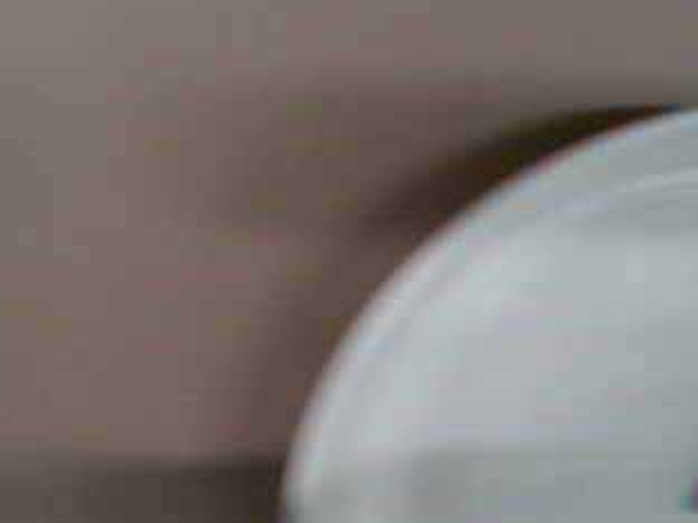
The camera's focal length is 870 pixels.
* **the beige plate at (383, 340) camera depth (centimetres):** 17.8
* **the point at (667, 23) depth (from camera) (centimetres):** 18.4
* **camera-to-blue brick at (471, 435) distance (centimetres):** No blue brick in view
